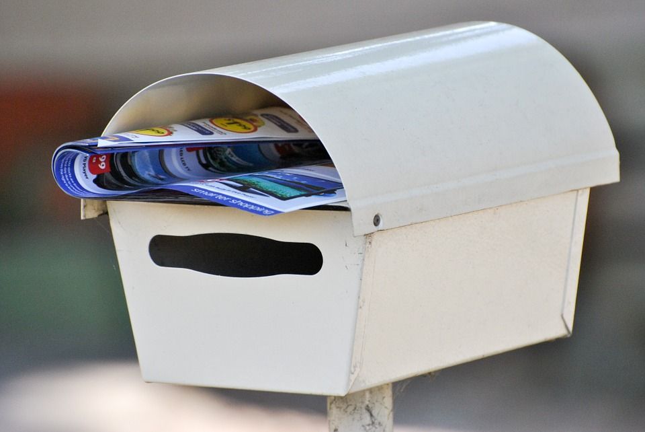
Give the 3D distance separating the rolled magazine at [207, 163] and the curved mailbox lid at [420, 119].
About 22.3 cm.
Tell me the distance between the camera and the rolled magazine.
Roughly 115.5 cm from the viewpoint.
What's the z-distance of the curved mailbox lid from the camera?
Roughly 102.5 cm from the viewpoint.
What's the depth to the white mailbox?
100.0 cm, roughly.
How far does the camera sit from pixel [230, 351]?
103.8 cm from the camera.
